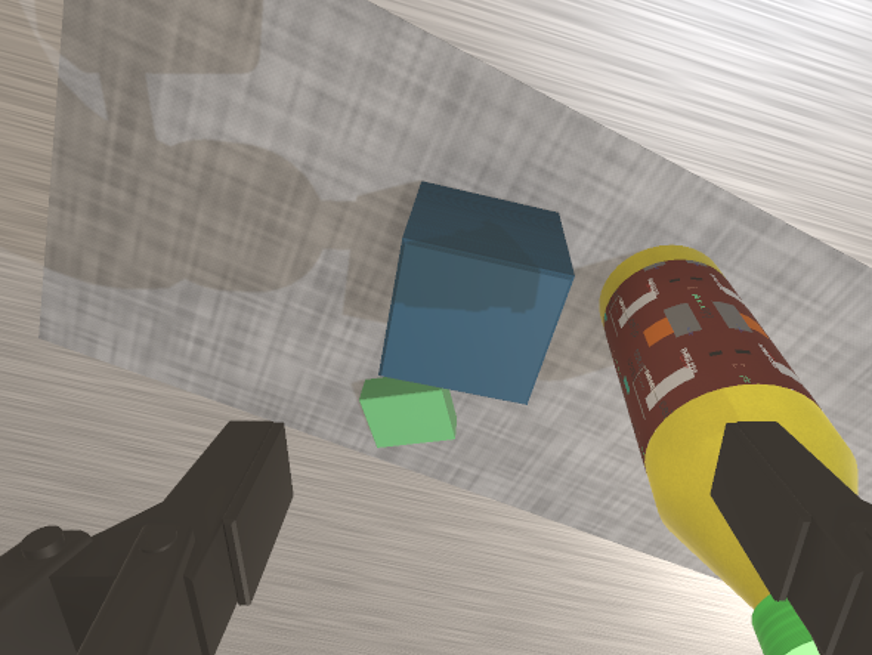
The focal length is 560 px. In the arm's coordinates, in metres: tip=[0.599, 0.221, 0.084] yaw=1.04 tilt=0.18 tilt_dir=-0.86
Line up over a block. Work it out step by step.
Block: at (476, 294)
Going straight down, the gripper lands at: (500, 185)
Error right in the picture: about -0.008 m
Error up in the picture: about -0.020 m
Picture right, in the arm's axes = (cos(yaw), sin(yaw)) = (cos(1.04), sin(1.04)) = (0.506, 0.862)
Picture up, in the arm's axes = (-sin(yaw), cos(yaw)) = (-0.862, 0.506)
Move = error right * picture right + error up * picture up = -0.008 * (0.506, 0.862) + (-0.020) * (-0.862, 0.506) = (0.013, -0.017) m
New position = tip + move = (0.599, 0.221) + (0.013, -0.017) = (0.612, 0.204) m
Distance to move = sqrt(0.013^2 + (-0.017)^2) = 0.021 m
Lined up before the move (within 0.02 m)? 0.021 >= 0.02, so no
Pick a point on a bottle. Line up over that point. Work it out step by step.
Bottle: at (687, 401)
Going straight down, the gripper lands at: (500, 185)
Error right in the picture: about 0.060 m
Error up in the picture: about -0.035 m
Picture right, in the arm's axes = (cos(yaw), sin(yaw)) = (cos(1.04), sin(1.04)) = (0.506, 0.862)
Picture up, in the arm's axes = (-sin(yaw), cos(yaw)) = (-0.862, 0.506)
Move = error right * picture right + error up * picture up = 0.060 * (0.506, 0.862) + (-0.035) * (-0.862, 0.506) = (0.061, 0.034) m
New position = tip + move = (0.599, 0.221) + (0.061, 0.034) = (0.660, 0.255) m
Distance to move = sqrt(0.061^2 + 0.034^2) = 0.070 m
Lined up before the move (within 0.02 m)? 0.070 >= 0.02, so no
